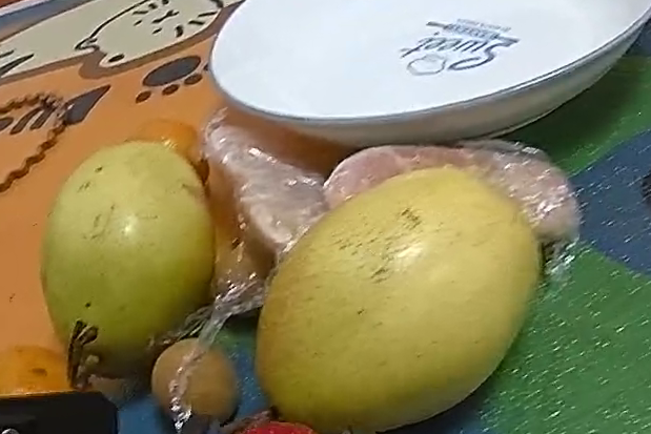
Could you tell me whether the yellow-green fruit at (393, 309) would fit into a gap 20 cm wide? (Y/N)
Y
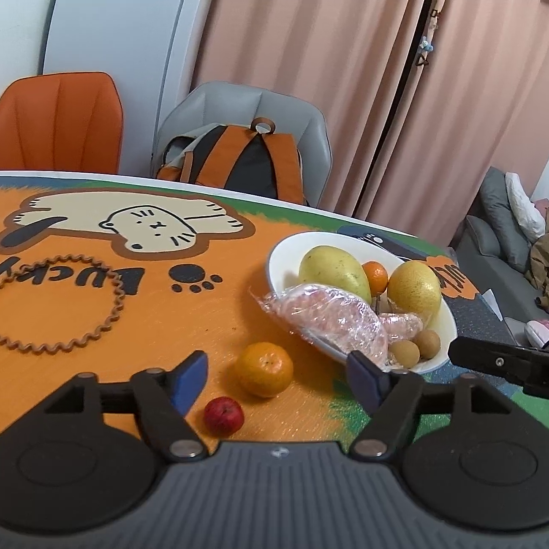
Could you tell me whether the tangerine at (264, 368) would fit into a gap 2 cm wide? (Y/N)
N
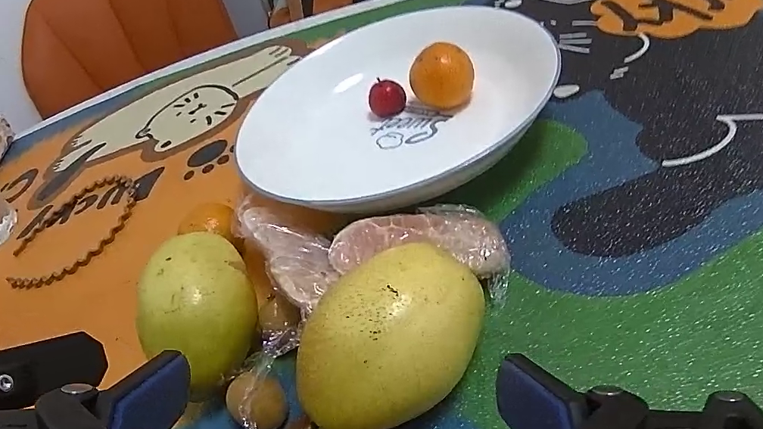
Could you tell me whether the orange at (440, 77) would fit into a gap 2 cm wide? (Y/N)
N
